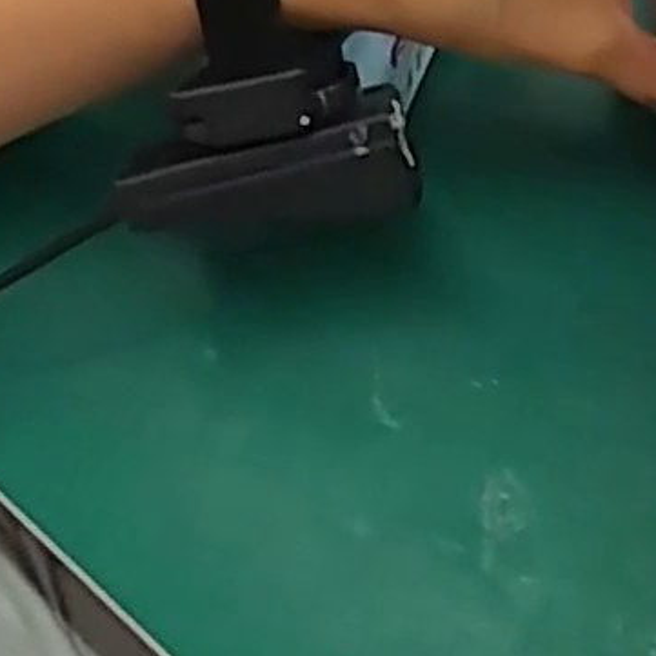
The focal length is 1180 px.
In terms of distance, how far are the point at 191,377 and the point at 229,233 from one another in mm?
42

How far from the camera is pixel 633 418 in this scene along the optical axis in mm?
311

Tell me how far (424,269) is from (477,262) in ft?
0.050

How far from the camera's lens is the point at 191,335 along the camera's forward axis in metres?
0.343

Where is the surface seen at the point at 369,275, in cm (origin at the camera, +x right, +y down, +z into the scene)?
(1.2, -1.5, 33.6)

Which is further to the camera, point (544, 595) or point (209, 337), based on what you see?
point (209, 337)

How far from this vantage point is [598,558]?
305 mm

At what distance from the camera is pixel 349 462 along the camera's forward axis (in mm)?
323

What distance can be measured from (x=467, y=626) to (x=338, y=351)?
0.078m

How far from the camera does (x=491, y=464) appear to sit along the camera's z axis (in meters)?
0.316

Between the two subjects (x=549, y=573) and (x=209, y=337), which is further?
(x=209, y=337)

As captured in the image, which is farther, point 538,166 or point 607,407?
point 538,166

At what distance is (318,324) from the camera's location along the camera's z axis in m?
0.334

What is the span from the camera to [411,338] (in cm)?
32.9

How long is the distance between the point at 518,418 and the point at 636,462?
33 millimetres

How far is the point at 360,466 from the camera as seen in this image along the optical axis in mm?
322

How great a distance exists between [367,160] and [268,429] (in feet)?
0.285

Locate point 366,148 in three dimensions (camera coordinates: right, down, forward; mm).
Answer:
(9, -42, 278)

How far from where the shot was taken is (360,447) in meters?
0.323

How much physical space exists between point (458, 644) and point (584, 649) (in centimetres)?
3.1

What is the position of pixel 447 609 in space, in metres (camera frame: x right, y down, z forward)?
(0.031, 0.070, 0.308)
